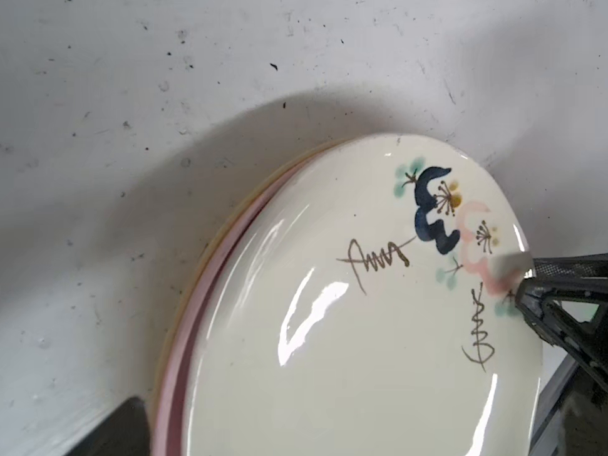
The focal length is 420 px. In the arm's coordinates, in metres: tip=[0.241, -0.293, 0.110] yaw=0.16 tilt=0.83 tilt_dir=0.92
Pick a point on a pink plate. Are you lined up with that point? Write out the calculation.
Pink plate: pixel (170, 379)
Where the gripper would land if it went straight down: (229, 344)
Gap right in the image ≈ -0.020 m
Gap up in the image ≈ -0.005 m
Image right, in the arm's axes = (cos(yaw), sin(yaw)) = (cos(0.16), sin(0.16)) = (0.987, 0.159)
Image up, in the arm's axes = (-sin(yaw), cos(yaw)) = (-0.159, 0.987)
Move = gap right × image right + gap up × image up = -0.020 × (0.987, 0.159) + (-0.005) × (-0.159, 0.987) = (-0.019, -0.008) m
New position = tip + move = (0.241, -0.293) + (-0.019, -0.008) = (0.222, -0.301) m
Distance to move = √((-0.019)² + (-0.008)²) = 0.021 m
Lined up (within 0.02 m)? 0.021 ≥ 0.02, so no
